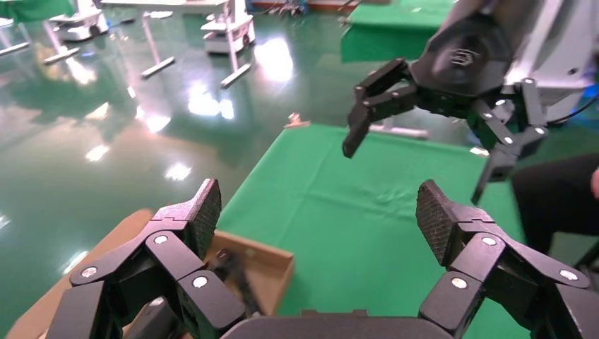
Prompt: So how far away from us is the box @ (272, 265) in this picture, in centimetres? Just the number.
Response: 54

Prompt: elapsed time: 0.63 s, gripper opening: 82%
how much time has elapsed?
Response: 0.63 s

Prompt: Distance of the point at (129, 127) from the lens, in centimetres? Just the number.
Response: 243

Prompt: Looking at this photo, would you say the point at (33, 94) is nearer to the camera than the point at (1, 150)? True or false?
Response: False.

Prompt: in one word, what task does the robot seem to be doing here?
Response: picking

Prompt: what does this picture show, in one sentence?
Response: a view from a robot's wrist, with black gripper fingers in front of a green-covered table, an open cardboard box and another robot gripper.

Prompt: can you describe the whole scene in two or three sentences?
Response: black gripper fingers reach in from the bottom of the view, over a table with a green cloth and an open cardboard box holding dark items. another black gripper on a robot arm hangs over the table at the upper right. behind it is a shiny green floor with more tables and equipment in the background.

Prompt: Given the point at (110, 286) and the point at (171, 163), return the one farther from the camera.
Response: point at (171, 163)

